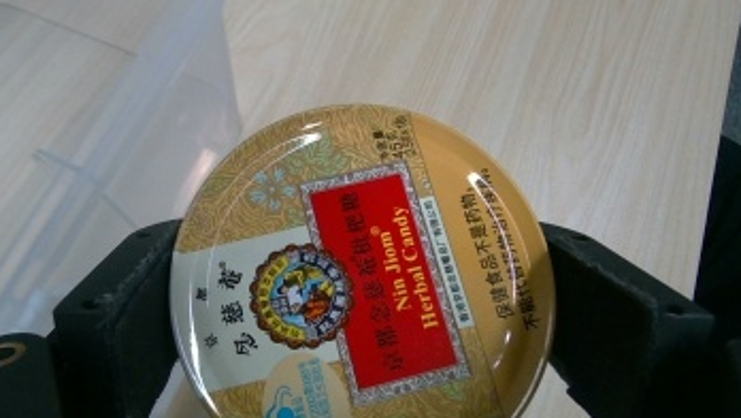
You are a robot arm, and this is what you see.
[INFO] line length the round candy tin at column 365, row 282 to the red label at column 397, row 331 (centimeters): 1.0
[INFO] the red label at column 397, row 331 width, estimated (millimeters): 14
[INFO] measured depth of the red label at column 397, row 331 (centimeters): 7.8
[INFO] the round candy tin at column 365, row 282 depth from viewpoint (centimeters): 7.9
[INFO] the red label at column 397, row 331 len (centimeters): 3.4
